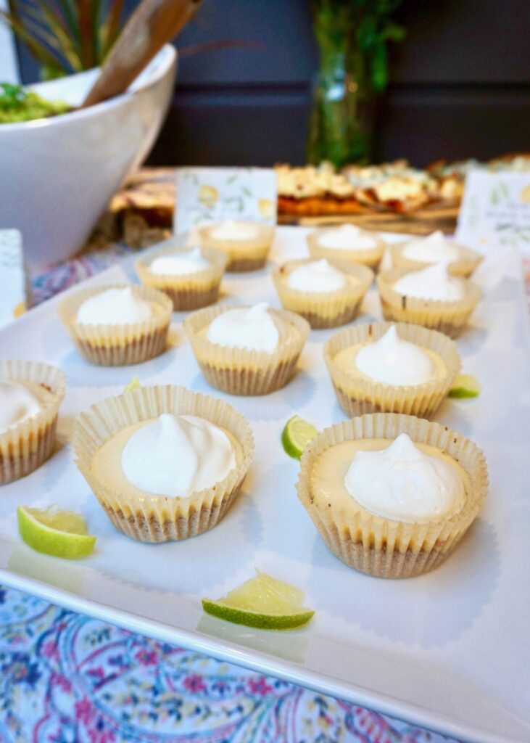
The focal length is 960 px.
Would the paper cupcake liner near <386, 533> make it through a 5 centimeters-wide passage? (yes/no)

No

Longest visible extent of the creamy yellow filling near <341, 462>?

64 millimeters

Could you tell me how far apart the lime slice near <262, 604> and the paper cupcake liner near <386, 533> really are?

56 millimeters

